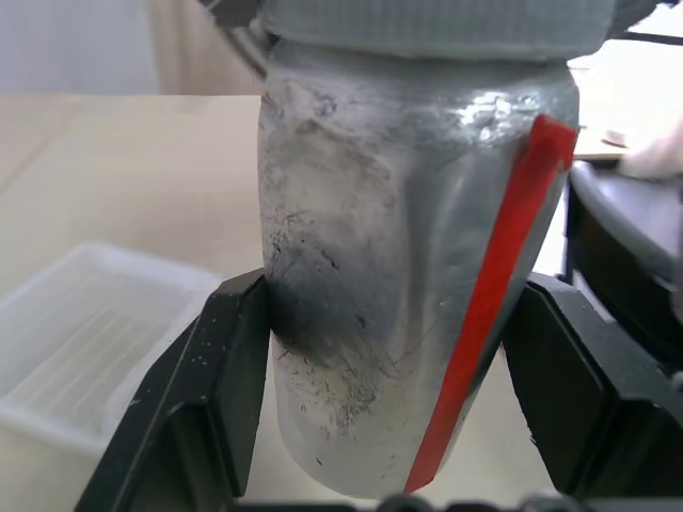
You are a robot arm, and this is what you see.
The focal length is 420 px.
Of the surface at (70, 30) and the surface at (314, 388), the one farther from the camera is the surface at (70, 30).
Going straight from the surface at (222, 403) to the surface at (318, 293) covers 25 millimeters.
The surface at (314, 388) and the surface at (546, 219) are 56 millimeters apart.
The estimated depth of the surface at (222, 403) from the camera is 61 millimeters.
As the crow flies, the surface at (480, 32) to the surface at (70, 30) is 1012 millimeters.
Between the surface at (318, 293) and the surface at (480, 32), the more distant from the lens is the surface at (318, 293).
The surface at (546, 219) is at a depth of 63 millimeters.
The surface at (326, 244) lies at roughly 70 millimeters from the camera.
